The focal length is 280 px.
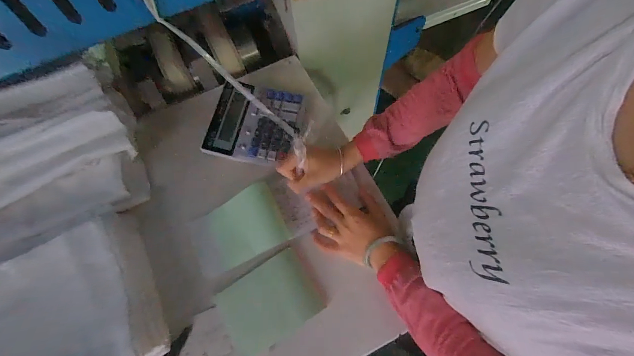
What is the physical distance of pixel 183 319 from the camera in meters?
0.412

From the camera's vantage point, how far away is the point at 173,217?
18.29 inches

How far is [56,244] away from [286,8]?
548mm

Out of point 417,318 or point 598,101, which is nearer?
point 598,101

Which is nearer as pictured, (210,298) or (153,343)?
(153,343)

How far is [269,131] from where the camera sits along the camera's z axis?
0.504 meters

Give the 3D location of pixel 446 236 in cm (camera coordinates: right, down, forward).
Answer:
(12.3, 5.6, 26.2)

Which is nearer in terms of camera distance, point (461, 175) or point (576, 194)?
point (576, 194)

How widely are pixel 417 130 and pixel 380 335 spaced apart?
0.314m

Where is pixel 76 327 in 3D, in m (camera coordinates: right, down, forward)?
(-0.326, 0.204, 0.375)

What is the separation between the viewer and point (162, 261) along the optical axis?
1.408ft

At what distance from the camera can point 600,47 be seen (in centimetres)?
17.2

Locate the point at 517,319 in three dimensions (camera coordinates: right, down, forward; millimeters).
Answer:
(136, 96, 187)

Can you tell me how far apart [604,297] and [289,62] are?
57.6 cm

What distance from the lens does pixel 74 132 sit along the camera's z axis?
46.6 centimetres

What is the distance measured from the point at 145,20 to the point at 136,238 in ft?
1.128

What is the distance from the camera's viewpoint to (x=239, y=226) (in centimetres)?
46.1

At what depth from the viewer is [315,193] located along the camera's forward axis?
0.462m

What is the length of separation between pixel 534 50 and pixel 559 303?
7.47 inches

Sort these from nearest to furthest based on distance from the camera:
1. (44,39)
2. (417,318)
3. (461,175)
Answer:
(461,175) < (417,318) < (44,39)

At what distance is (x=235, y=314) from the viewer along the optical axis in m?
0.418

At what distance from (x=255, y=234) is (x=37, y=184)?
0.391m

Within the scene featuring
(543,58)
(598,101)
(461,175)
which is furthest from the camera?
(461,175)
